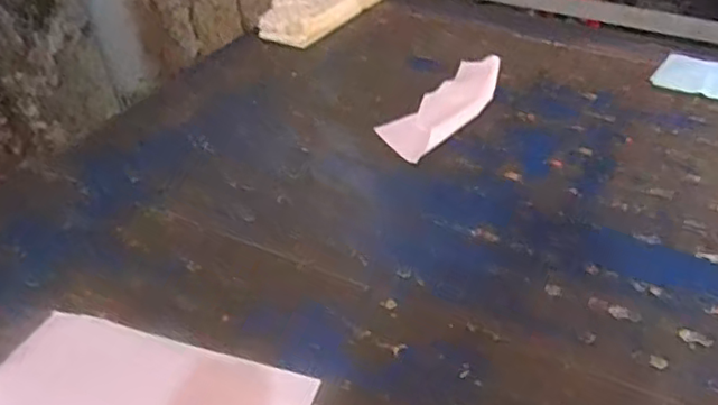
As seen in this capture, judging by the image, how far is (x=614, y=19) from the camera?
1.322 meters

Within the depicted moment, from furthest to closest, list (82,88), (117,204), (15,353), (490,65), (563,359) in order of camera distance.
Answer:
(82,88) > (490,65) > (117,204) > (15,353) > (563,359)

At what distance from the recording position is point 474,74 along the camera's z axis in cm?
116.6

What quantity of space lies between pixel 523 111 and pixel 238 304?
21.56 inches

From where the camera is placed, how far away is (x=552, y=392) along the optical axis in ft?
2.203

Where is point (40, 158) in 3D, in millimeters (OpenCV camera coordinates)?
(-738, -104, 1720)

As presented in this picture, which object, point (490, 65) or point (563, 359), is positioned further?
point (490, 65)

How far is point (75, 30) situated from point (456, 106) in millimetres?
1036

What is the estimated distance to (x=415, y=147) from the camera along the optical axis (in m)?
0.998

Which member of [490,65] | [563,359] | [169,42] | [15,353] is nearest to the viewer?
[563,359]

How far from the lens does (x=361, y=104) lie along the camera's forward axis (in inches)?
43.54

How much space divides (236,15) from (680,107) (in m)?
1.483

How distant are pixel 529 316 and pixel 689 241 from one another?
0.245 metres

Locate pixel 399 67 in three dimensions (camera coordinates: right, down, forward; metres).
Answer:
(0.073, -0.235, 1.196)

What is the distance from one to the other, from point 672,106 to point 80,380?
91.9 centimetres

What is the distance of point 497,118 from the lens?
1.063 metres

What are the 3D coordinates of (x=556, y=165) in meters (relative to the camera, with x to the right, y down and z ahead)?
(0.285, -0.054, 0.963)

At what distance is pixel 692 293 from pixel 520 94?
47.7 centimetres

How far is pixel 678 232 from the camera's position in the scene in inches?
32.68

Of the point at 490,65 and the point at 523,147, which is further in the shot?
the point at 490,65

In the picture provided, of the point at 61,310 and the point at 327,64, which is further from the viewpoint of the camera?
the point at 327,64

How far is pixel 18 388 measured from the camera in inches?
29.50

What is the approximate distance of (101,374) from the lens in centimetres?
74.8
